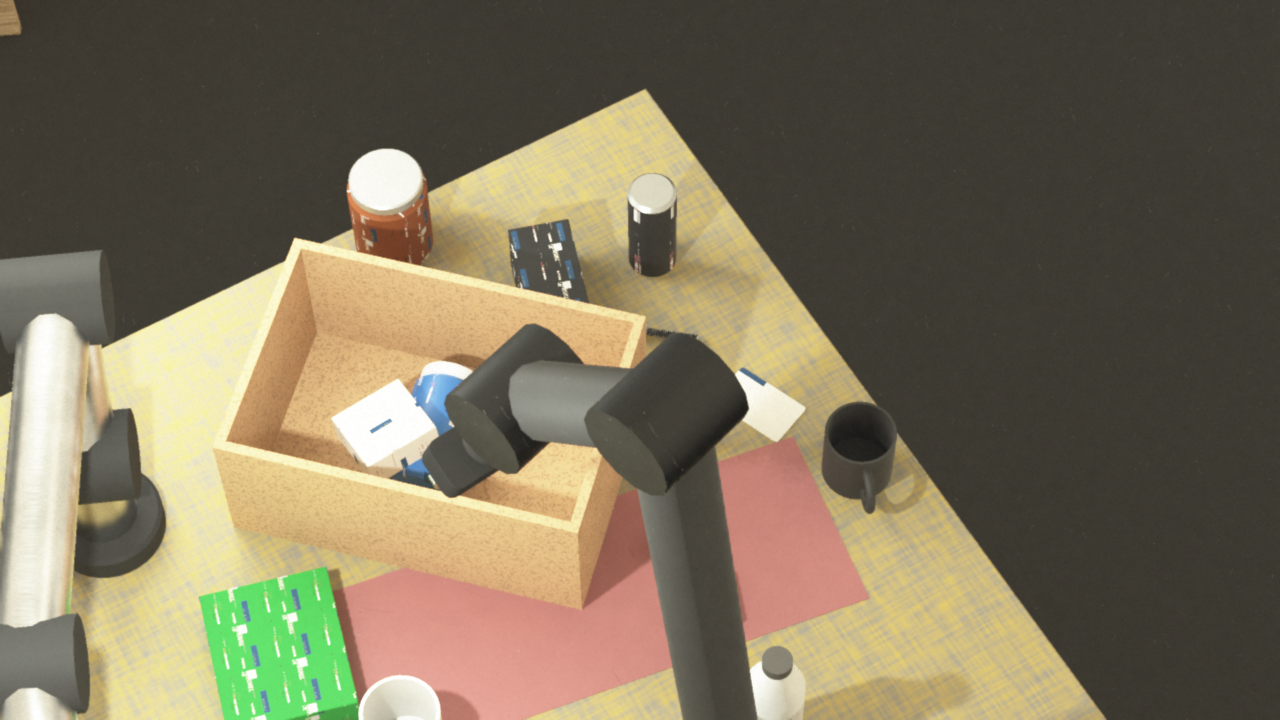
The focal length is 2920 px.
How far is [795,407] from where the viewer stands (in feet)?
10.312

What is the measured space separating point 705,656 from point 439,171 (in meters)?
1.928

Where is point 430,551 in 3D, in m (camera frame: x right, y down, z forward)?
(-0.215, 0.196, 2.998)

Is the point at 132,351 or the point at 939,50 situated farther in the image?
the point at 939,50

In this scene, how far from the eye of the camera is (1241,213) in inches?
168.57

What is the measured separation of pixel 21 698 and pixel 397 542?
478 mm

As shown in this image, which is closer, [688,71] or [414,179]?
[414,179]

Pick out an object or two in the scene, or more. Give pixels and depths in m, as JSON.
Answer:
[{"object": "box", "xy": [280, 650], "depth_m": 2.952}, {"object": "jar", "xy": [390, 207], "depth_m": 3.129}]

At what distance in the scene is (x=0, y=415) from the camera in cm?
314.7

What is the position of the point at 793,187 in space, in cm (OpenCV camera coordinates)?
(22.6, -25.4, 431.1)

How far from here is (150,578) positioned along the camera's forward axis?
3044mm

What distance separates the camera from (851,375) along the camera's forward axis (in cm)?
316.6

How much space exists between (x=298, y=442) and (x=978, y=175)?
4.990 ft

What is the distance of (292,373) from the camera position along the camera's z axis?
3130 millimetres

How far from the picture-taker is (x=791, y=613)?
3017mm

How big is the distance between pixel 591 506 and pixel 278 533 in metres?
0.356

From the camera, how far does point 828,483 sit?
3.090 m

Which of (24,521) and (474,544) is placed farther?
(474,544)
